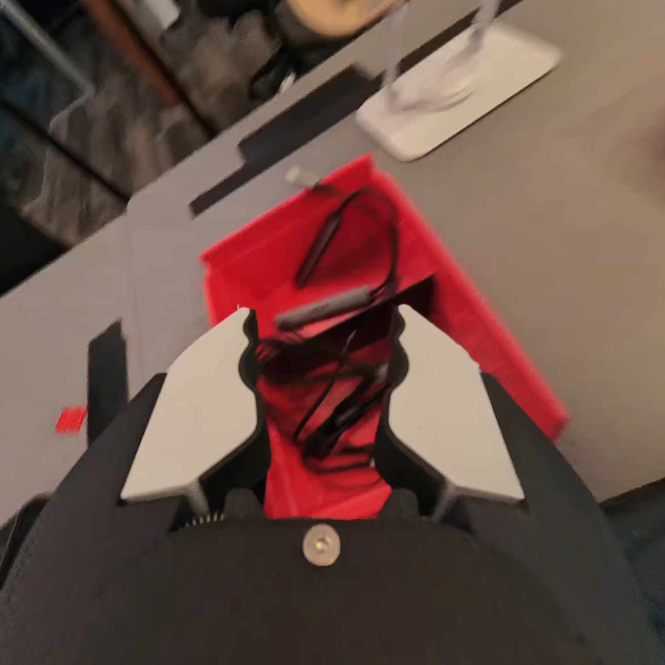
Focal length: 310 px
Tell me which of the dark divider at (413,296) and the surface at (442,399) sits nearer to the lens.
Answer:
I'd say the surface at (442,399).
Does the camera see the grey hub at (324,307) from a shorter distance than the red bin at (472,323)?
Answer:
No
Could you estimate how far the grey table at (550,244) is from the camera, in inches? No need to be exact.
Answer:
Roughly 12 inches.
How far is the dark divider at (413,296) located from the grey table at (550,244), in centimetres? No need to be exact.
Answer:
I get 16 centimetres.
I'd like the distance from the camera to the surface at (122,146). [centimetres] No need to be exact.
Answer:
233 centimetres, roughly.
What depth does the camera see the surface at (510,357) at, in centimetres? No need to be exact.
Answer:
I'd estimate 20 centimetres.
